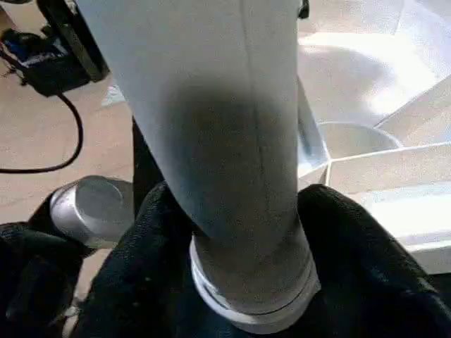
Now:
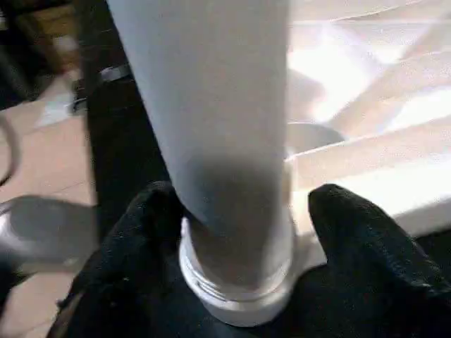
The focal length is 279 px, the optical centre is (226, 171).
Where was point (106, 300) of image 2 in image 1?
on the gripper
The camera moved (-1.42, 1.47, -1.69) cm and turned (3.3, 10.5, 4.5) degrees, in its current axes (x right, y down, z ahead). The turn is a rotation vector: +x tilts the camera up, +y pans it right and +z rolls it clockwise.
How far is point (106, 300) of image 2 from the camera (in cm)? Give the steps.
In image 1: it moves with the camera, so can't triangulate
Depth by eye ~ 6.1 cm
